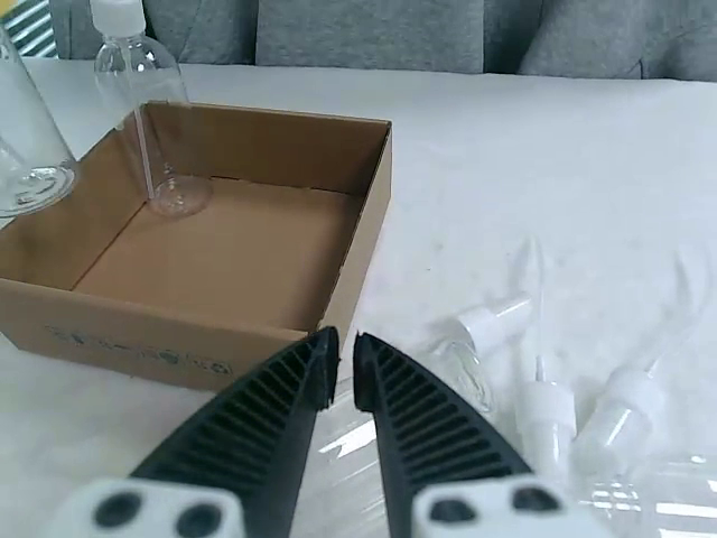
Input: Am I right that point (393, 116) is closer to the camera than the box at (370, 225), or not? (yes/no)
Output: no
